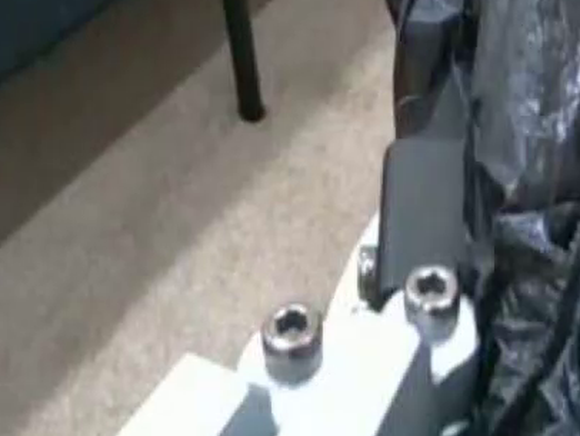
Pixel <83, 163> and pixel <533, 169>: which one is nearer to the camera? Pixel <533, 169>.
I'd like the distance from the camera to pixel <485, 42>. Roughly 112 mm.
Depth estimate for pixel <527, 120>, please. Roughly 104 mm.
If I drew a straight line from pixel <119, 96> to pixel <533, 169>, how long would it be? Roughly 723 mm.
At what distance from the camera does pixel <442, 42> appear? Roughly 136 mm.
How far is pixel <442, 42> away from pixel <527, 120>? Roughly 36 mm.
